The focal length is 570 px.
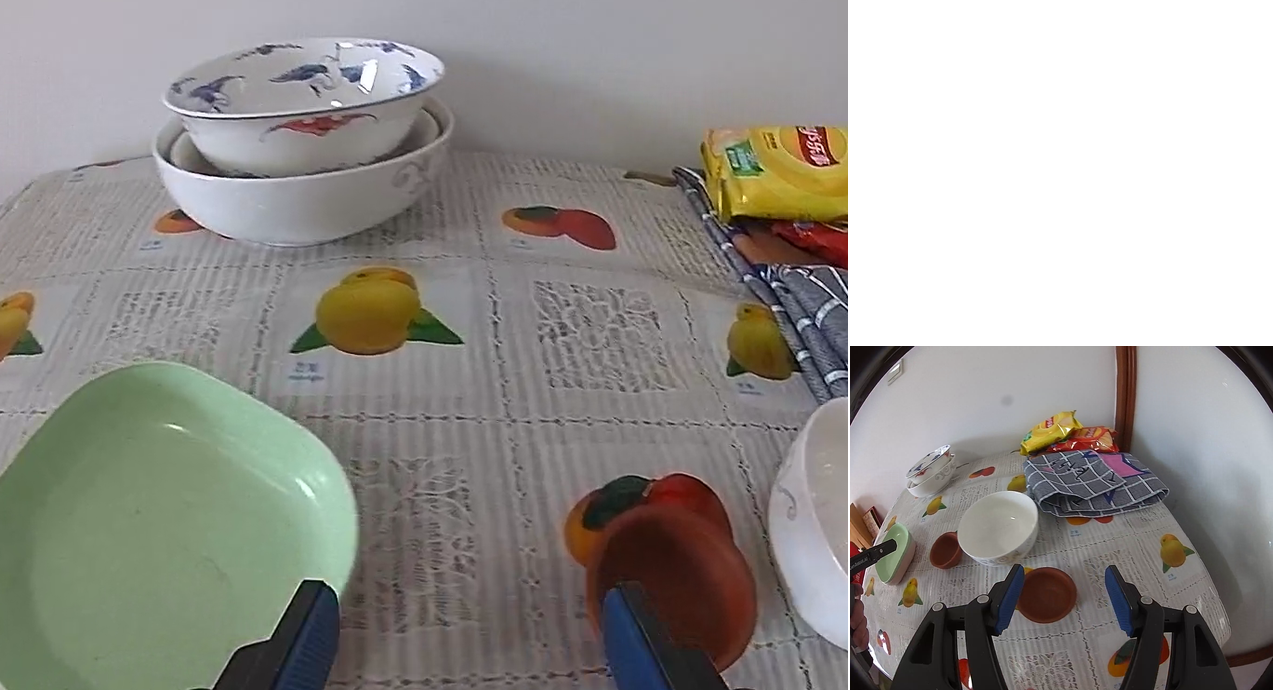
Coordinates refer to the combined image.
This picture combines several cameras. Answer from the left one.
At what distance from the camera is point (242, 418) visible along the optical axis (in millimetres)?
213

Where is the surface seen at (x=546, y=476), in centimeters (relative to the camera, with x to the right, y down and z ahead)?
(5.5, 5.8, 24.6)

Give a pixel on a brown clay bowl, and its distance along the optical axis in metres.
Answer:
(676,573), 0.196 metres

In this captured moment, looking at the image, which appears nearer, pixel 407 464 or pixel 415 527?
pixel 415 527

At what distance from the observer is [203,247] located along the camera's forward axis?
0.36 m

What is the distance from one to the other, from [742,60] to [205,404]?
530 mm

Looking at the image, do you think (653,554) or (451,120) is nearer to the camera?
(653,554)

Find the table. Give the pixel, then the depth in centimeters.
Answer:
[554, 340], 31.0 centimeters

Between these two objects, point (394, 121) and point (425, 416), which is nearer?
point (425, 416)

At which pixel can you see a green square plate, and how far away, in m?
(144, 535), 0.196 m

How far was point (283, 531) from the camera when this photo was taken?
20.1 cm

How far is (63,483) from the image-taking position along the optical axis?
20.0 centimetres

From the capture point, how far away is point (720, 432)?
0.27 meters

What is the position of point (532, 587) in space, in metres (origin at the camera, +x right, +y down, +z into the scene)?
(0.043, 0.095, 0.207)

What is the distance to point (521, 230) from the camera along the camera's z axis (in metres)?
0.39

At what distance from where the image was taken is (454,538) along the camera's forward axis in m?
0.22

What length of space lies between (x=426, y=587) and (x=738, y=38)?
0.53 metres

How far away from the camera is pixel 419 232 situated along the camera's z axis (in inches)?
14.77

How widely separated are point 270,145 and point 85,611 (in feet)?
0.80

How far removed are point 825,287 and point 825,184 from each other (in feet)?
0.42
